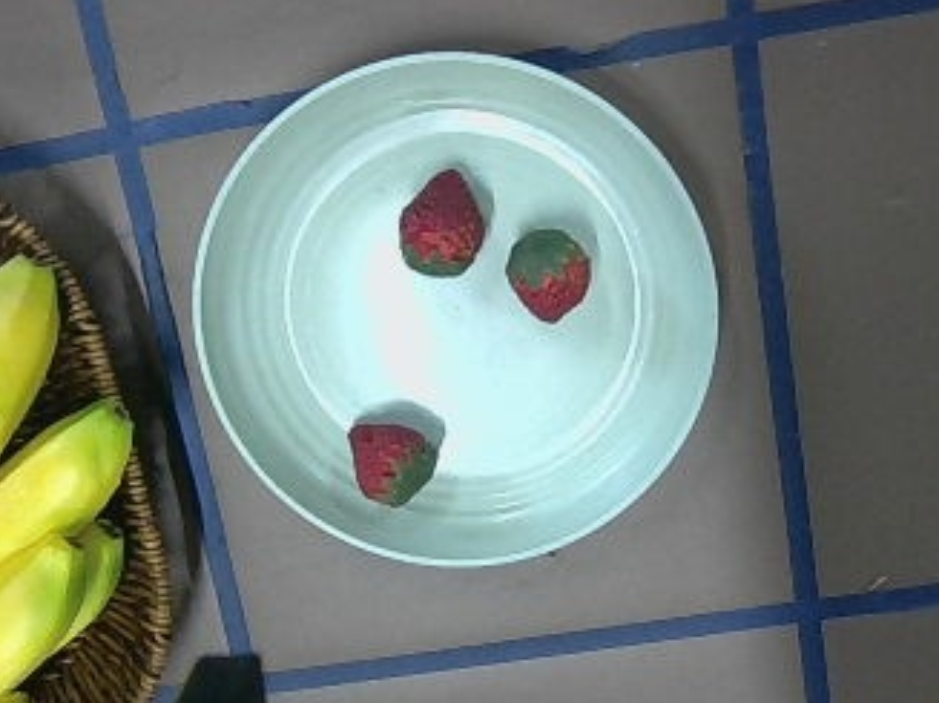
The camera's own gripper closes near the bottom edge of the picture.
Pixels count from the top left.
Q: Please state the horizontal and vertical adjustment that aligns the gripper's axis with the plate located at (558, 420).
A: The gripper should go 0.3 inches left and 2.4 inches down.
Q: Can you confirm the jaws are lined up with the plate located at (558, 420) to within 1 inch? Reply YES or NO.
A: NO
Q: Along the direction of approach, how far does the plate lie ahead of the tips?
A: Close to 14.6 inches.
